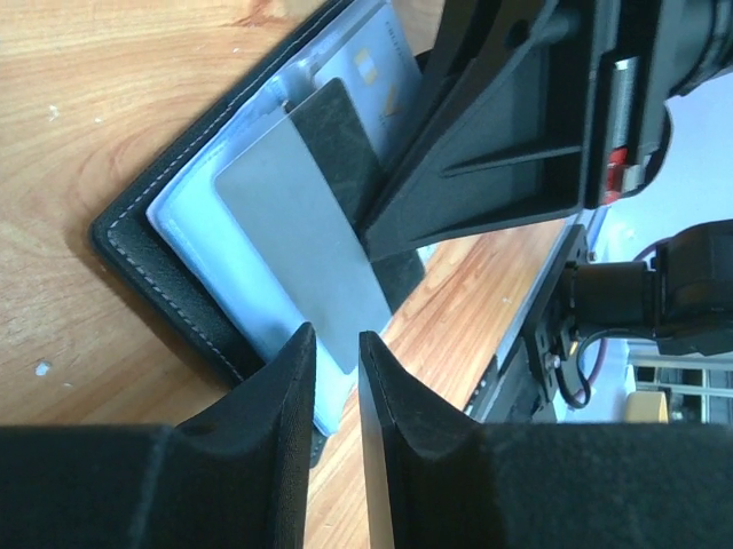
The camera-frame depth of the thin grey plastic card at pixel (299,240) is 5.8 in.
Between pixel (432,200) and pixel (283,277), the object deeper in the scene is pixel (432,200).
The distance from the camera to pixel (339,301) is 6.4 in.
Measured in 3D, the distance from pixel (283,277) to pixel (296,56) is 2.8 in.
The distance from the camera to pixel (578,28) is 5.9 in.
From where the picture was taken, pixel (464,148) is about 6.4 in away.
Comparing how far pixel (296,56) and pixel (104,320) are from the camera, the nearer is pixel (104,320).
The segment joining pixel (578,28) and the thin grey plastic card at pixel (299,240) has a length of 4.1 in.
